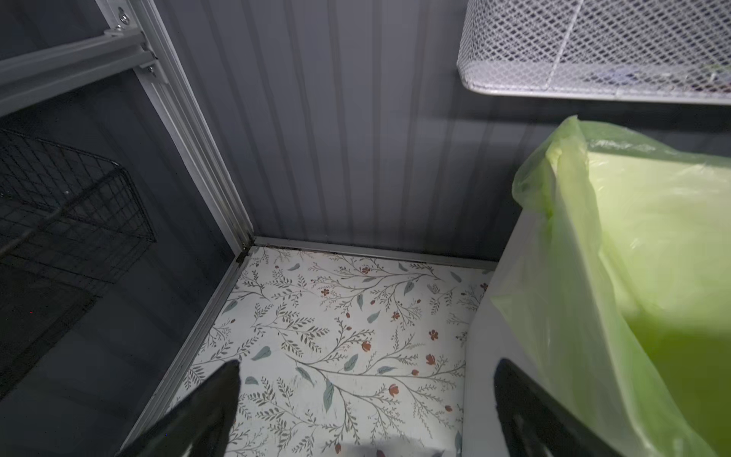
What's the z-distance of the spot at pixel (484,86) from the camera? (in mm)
It's roughly 232 millimetres from the lens.

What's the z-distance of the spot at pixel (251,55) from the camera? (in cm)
It's about 36.5 centimetres away.

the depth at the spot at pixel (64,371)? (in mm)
That's 310 millimetres.

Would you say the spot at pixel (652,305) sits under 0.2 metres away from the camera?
No.

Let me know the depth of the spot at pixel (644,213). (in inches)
About 8.9 inches from the camera.

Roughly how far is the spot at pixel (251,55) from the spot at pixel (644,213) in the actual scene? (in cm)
Estimated: 48.4 centimetres.

